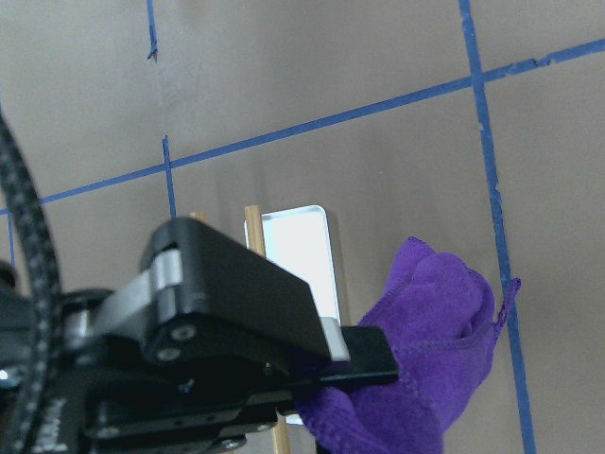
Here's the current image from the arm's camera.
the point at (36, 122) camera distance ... 75.5 cm
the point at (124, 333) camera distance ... 10.9 cm
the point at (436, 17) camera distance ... 42.5 cm
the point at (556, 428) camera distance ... 38.1 cm
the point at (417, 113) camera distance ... 43.6 cm
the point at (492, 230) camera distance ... 40.5 cm
